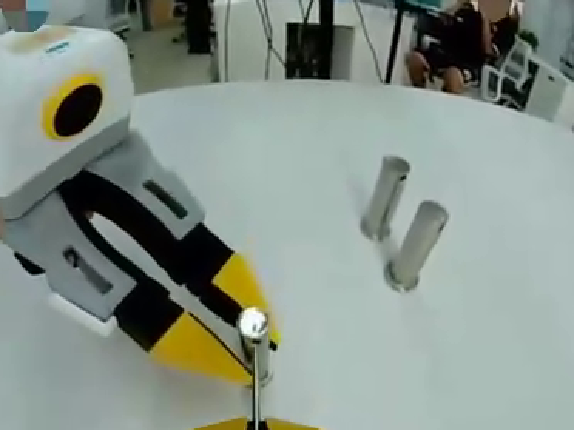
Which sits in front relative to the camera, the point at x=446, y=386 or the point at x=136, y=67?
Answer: The point at x=446, y=386, by the look of it.
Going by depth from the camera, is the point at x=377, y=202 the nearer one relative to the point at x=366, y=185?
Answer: Yes
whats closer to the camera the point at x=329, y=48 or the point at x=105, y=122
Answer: I'd say the point at x=105, y=122.
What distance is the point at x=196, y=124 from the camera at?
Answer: Close to 366 mm.
